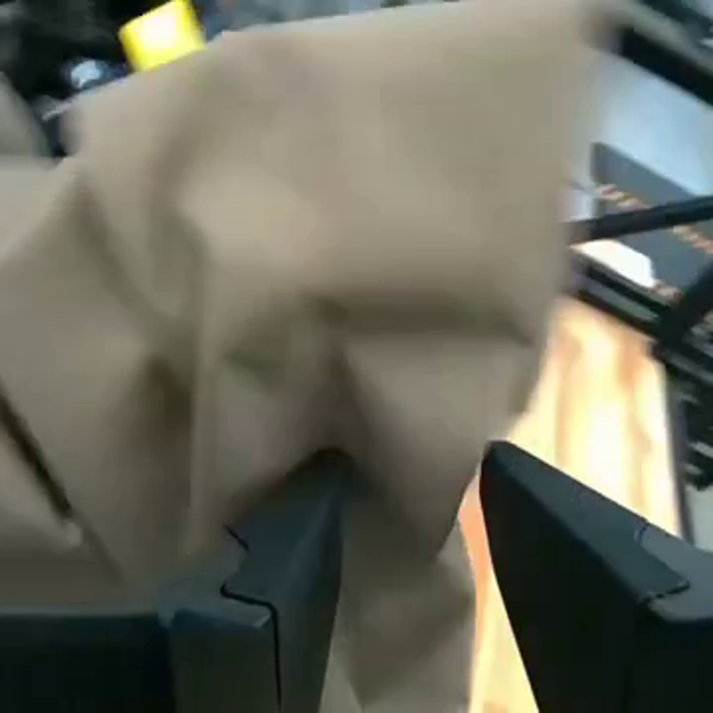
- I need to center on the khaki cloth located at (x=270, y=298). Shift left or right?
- It's left for the khaki cloth located at (x=270, y=298).
